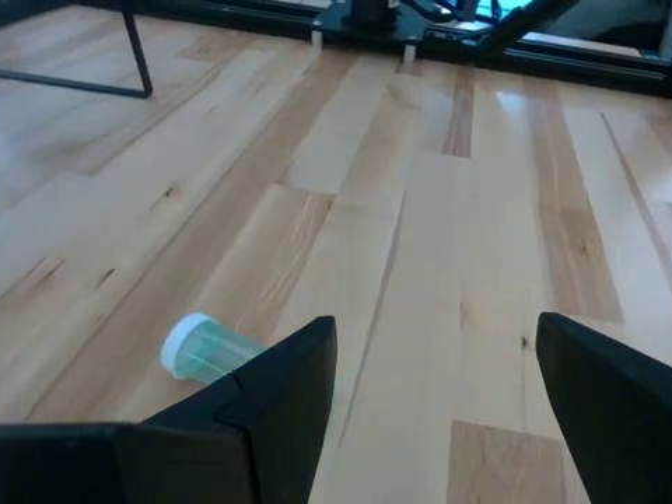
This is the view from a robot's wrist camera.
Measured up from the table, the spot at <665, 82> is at 0.7 inches.
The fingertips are 3.5 inches off the table.
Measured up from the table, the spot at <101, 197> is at 0.0 inches.
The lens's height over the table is 6.9 inches.
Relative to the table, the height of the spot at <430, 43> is 0.7 inches.
